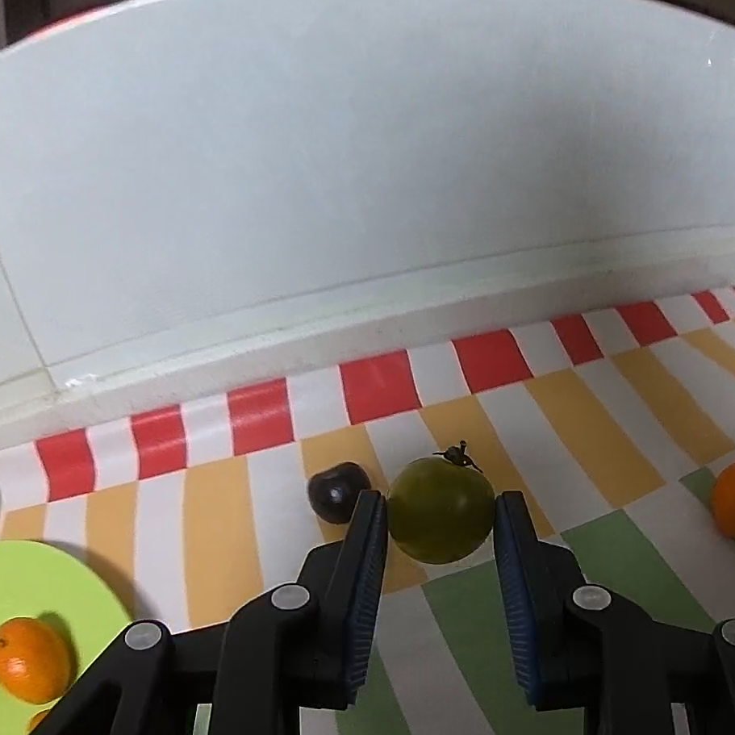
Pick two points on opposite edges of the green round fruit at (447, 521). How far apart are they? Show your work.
Actual size ≈ 2.8 cm
Endpoints: (410, 462), (468, 554)
Apparent size = √((468 - 410)² + (554 - 462)²) = 109 px
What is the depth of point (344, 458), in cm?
26.4
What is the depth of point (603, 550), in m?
0.216
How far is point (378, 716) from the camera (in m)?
0.157
